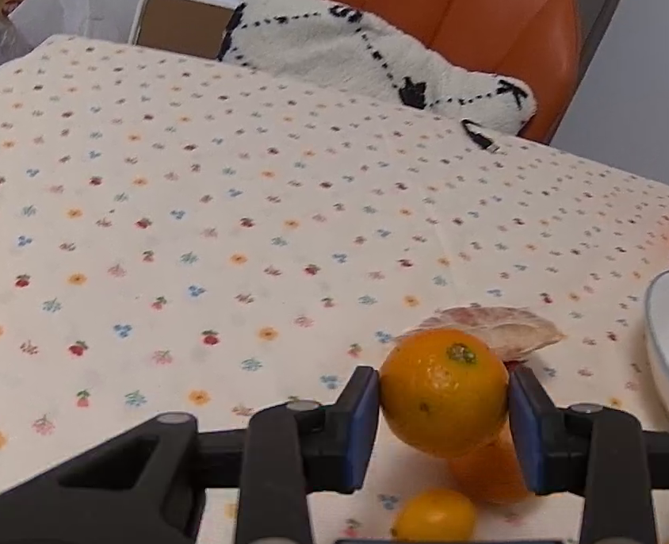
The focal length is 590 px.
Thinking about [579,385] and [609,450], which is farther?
[579,385]

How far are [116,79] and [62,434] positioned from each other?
29.4cm

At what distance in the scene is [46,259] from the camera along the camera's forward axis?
0.244m

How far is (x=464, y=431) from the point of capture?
144 millimetres

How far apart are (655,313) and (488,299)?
3.67 inches

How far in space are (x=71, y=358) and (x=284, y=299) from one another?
4.01 inches

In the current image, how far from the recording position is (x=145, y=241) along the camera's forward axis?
27.4cm

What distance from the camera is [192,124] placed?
0.374 meters

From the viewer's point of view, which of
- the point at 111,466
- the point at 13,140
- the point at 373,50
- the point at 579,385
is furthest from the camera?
the point at 373,50

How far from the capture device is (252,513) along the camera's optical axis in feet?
0.243

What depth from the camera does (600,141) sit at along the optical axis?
1.566 m

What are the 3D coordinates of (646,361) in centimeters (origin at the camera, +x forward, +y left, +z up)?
(30.2, -17.7, -5.4)

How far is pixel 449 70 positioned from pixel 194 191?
24.09 inches

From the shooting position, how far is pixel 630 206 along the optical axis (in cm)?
48.4

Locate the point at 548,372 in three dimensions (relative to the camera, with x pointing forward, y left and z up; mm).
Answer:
(277, -105, -51)

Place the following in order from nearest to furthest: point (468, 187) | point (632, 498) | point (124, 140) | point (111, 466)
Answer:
point (632, 498) → point (111, 466) → point (124, 140) → point (468, 187)

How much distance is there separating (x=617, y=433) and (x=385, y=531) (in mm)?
121

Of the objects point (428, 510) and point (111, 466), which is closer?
point (111, 466)

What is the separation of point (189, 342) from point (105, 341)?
1.37 inches

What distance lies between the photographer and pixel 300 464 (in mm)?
87

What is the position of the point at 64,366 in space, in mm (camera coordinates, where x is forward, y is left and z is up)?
(206, 104, -36)

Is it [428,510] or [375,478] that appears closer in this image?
[428,510]

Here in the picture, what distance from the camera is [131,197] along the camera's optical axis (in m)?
0.297
